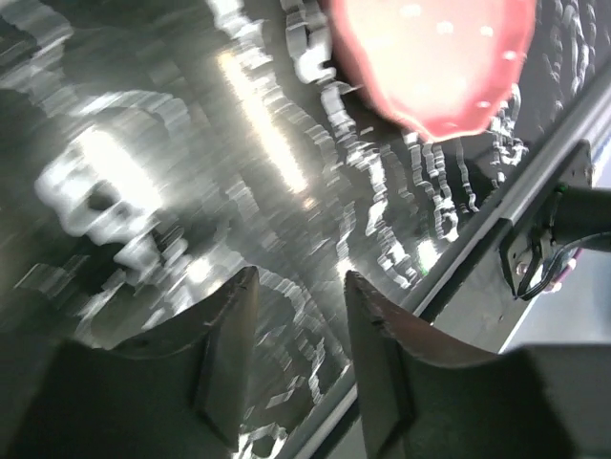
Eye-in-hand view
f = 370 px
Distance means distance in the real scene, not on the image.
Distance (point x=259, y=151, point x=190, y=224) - 50 mm
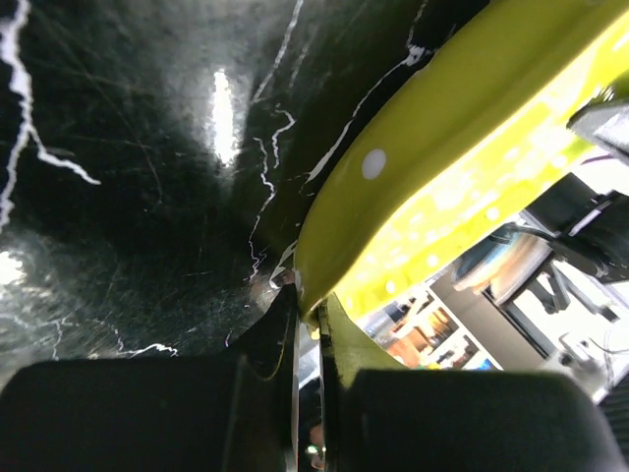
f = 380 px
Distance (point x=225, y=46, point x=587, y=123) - 183 mm
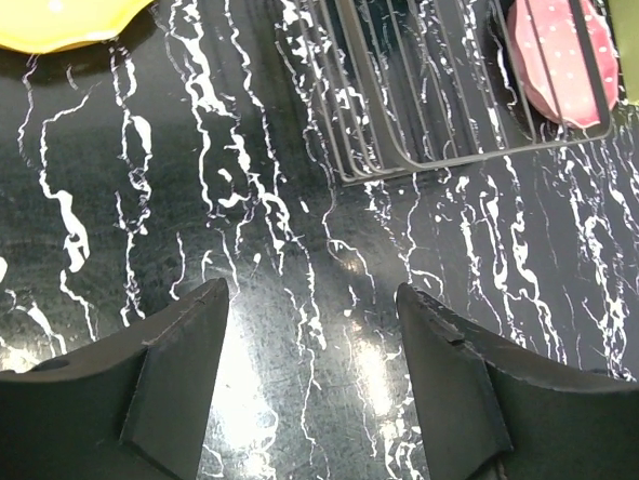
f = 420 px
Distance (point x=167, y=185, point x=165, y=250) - 47 mm
